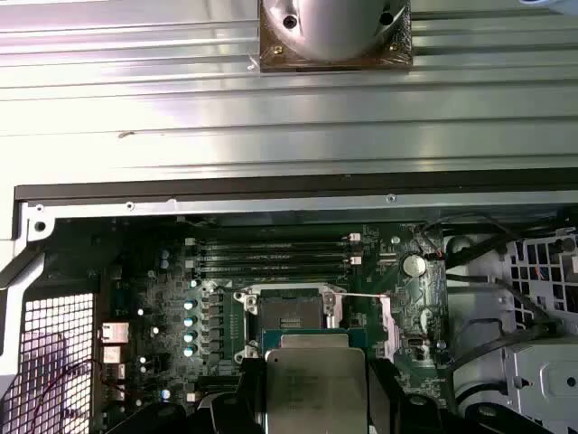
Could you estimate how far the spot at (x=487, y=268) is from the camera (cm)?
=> It's about 34.2 centimetres away.
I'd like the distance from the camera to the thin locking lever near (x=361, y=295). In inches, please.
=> Estimated at 12.7 inches.
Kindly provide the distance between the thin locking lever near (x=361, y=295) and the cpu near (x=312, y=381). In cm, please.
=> About 18.3 centimetres apart.
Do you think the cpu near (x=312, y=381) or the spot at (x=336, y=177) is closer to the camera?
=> Should be the cpu near (x=312, y=381).
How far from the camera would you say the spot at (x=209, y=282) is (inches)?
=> I'd say 13.0 inches.
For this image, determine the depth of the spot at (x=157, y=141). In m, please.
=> Roughly 0.375 metres from the viewpoint.
